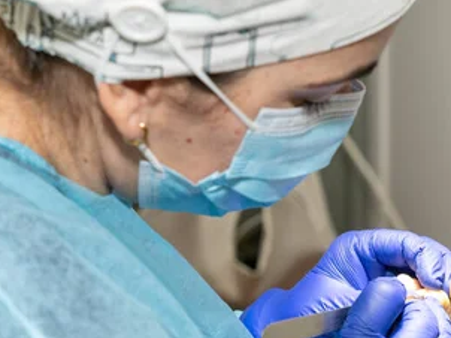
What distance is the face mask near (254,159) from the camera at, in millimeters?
991
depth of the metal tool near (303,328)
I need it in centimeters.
106.9
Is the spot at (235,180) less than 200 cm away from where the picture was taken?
Yes
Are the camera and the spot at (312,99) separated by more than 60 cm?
Yes
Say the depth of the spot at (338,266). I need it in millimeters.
1137
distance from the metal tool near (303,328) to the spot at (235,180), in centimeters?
12.2
